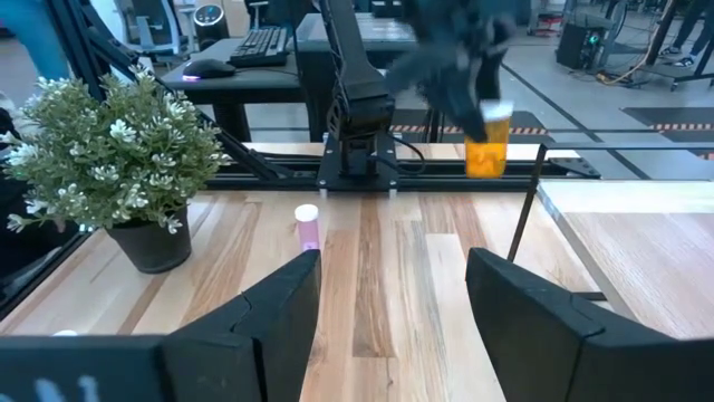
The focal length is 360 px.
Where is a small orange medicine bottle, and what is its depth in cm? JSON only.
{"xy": [488, 151], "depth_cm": 36.1}
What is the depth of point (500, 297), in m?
0.08
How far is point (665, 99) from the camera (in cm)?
337.1
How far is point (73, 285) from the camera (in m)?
0.41
